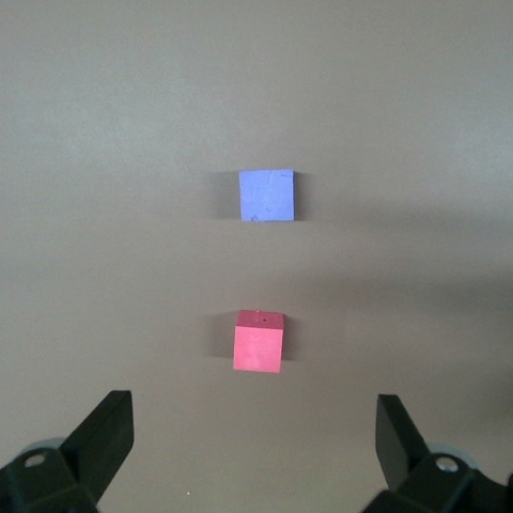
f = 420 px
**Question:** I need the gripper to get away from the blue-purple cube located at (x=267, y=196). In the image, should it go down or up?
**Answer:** down

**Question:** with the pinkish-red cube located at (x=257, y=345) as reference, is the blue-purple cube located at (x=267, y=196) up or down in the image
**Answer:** up

